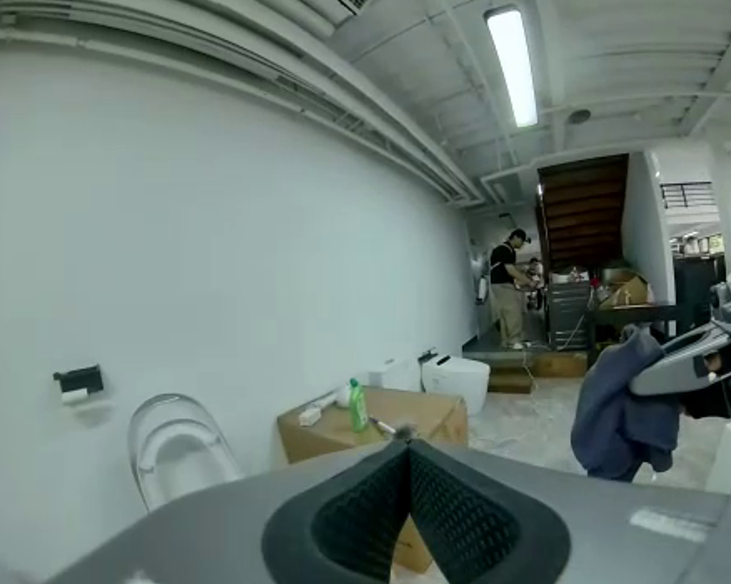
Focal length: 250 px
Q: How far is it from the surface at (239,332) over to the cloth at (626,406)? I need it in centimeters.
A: Approximately 129.3 centimeters.
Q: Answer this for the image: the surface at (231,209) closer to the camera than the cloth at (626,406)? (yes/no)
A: No.
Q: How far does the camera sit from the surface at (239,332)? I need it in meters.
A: Approximately 1.136 meters.
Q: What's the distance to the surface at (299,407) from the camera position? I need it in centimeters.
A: Approximately 127.6 centimeters.
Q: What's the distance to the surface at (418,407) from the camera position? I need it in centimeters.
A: Approximately 107.2 centimeters.
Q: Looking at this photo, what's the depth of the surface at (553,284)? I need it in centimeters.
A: Approximately 246.6 centimeters.
